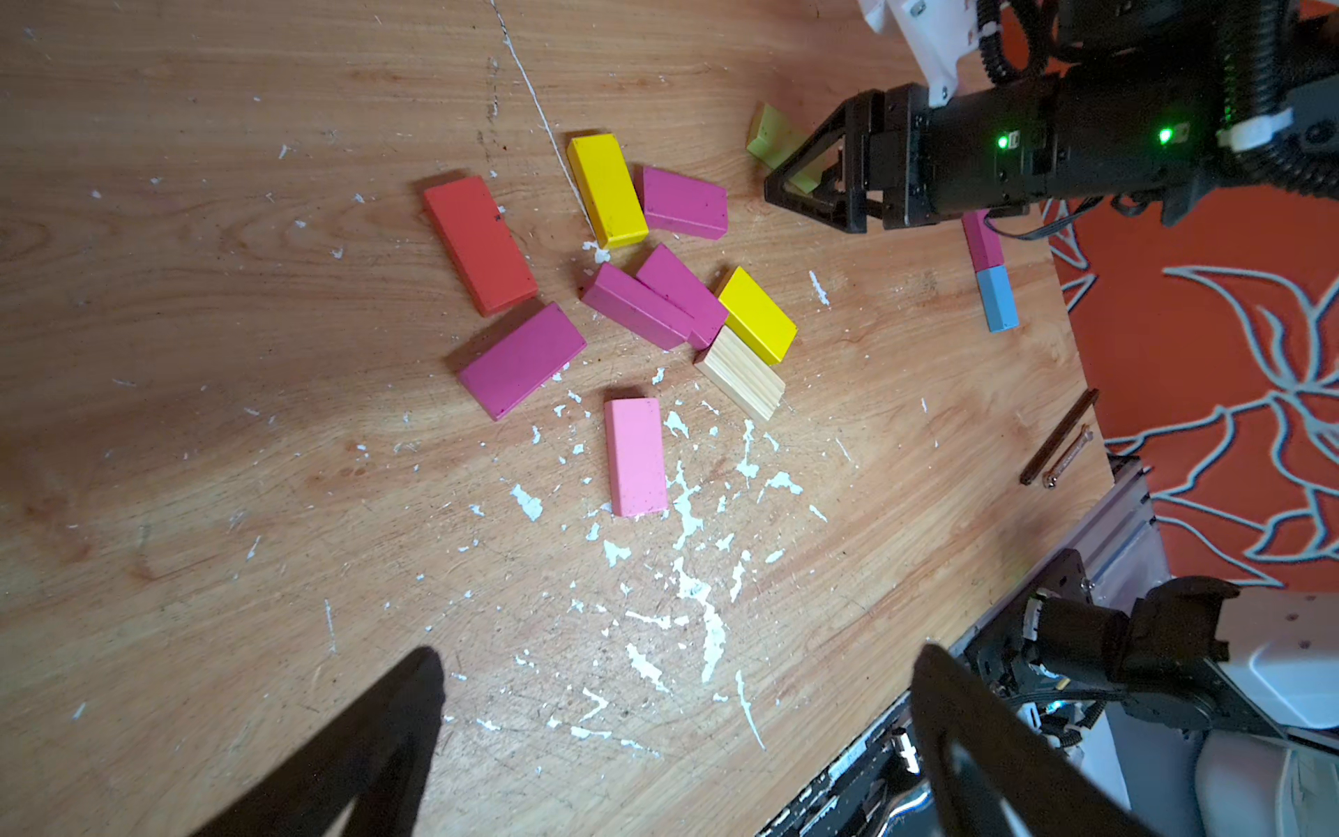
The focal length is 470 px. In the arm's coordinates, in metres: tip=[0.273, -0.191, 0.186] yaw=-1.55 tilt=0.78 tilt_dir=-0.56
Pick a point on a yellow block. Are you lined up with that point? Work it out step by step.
Yellow block: pixel (608, 190)
Spot straight below the gripper: (523, 561)
Error right in the picture ≈ 0.035 m
Error up in the picture ≈ 0.191 m
Picture right, in the arm's axes = (cos(yaw), sin(yaw)) = (cos(-1.55), sin(-1.55)) = (0.021, -1.000)
Picture up, in the arm's axes = (-sin(yaw), cos(yaw)) = (1.000, 0.021)
Move = error right * picture right + error up * picture up = 0.035 * (0.021, -1.000) + 0.191 * (1.000, 0.021) = (0.192, -0.031) m
Goal = tip + move = (0.273, -0.191) + (0.192, -0.031) = (0.465, -0.222) m
Distance to move = sqrt(0.192^2 + (-0.031)^2) = 0.194 m
Lined up (within 0.02 m)? 0.194 >= 0.02, so no
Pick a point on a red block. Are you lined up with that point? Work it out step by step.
Red block: pixel (480, 245)
Spot straight below the gripper: (523, 561)
Error right in the picture ≈ -0.031 m
Error up in the picture ≈ 0.146 m
Picture right, in the arm's axes = (cos(yaw), sin(yaw)) = (cos(-1.55), sin(-1.55)) = (0.021, -1.000)
Picture up, in the arm's axes = (-sin(yaw), cos(yaw)) = (1.000, 0.021)
Move = error right * picture right + error up * picture up = -0.031 * (0.021, -1.000) + 0.146 * (1.000, 0.021) = (0.145, 0.034) m
Goal = tip + move = (0.273, -0.191) + (0.145, 0.034) = (0.418, -0.157) m
Distance to move = sqrt(0.145^2 + 0.034^2) = 0.149 m
Lined up (within 0.02 m)? 0.149 >= 0.02, so no
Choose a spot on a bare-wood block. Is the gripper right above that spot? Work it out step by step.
Bare-wood block: pixel (739, 371)
Spot straight below the gripper: (523, 561)
Error right in the picture ≈ 0.123 m
Error up in the picture ≈ 0.101 m
Picture right, in the arm's axes = (cos(yaw), sin(yaw)) = (cos(-1.55), sin(-1.55)) = (0.021, -1.000)
Picture up, in the arm's axes = (-sin(yaw), cos(yaw)) = (1.000, 0.021)
Move = error right * picture right + error up * picture up = 0.123 * (0.021, -1.000) + 0.101 * (1.000, 0.021) = (0.104, -0.121) m
Goal = tip + move = (0.273, -0.191) + (0.104, -0.121) = (0.377, -0.312) m
Distance to move = sqrt(0.104^2 + (-0.121)^2) = 0.160 m
Lined up (within 0.02 m)? 0.160 >= 0.02, so no
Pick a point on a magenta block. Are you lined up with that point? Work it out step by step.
Magenta block: pixel (684, 203)
Spot straight below the gripper: (523, 561)
Error right in the picture ≈ 0.083 m
Error up in the picture ≈ 0.196 m
Picture right, in the arm's axes = (cos(yaw), sin(yaw)) = (cos(-1.55), sin(-1.55)) = (0.021, -1.000)
Picture up, in the arm's axes = (-sin(yaw), cos(yaw)) = (1.000, 0.021)
Move = error right * picture right + error up * picture up = 0.083 * (0.021, -1.000) + 0.196 * (1.000, 0.021) = (0.198, -0.079) m
Goal = tip + move = (0.273, -0.191) + (0.198, -0.079) = (0.471, -0.270) m
Distance to move = sqrt(0.198^2 + (-0.079)^2) = 0.213 m
Lined up (within 0.02 m)? 0.213 >= 0.02, so no
